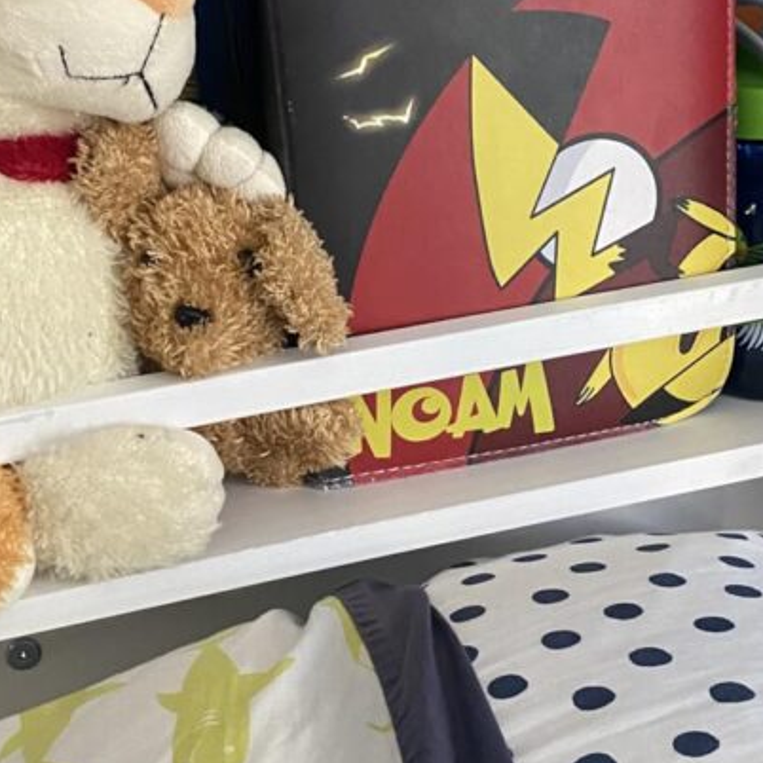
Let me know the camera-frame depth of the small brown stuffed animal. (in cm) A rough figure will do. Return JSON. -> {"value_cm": 81}
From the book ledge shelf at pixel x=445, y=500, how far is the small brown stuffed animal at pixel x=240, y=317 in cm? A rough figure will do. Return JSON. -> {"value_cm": 11}
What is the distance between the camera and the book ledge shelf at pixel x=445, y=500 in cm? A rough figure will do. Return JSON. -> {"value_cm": 85}
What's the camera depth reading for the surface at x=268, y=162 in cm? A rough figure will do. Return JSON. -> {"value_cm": 82}
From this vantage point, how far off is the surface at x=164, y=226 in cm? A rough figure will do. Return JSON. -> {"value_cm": 81}
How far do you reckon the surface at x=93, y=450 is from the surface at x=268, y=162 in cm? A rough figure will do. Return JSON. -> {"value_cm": 12}
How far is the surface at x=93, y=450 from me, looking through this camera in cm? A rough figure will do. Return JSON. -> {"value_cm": 79}
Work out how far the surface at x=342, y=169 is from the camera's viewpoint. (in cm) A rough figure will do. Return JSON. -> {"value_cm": 83}
